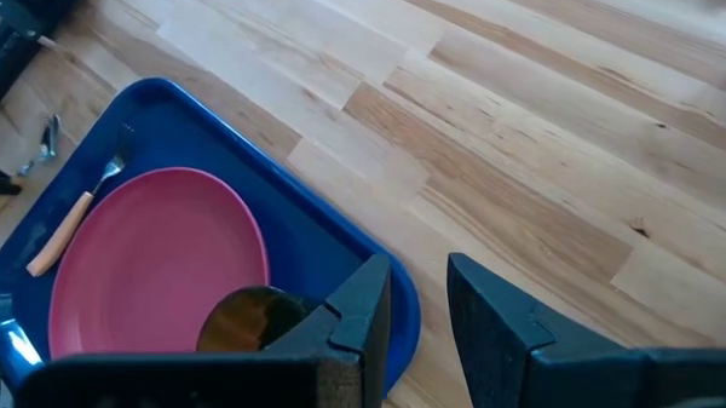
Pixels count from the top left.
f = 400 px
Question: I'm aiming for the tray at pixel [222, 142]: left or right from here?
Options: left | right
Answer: left

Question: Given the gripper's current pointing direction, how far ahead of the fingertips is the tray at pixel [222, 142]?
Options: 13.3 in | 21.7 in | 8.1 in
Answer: 13.3 in

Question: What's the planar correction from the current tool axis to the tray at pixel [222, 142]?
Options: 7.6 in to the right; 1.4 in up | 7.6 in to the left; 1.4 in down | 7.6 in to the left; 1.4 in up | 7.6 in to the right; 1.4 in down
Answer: 7.6 in to the left; 1.4 in down

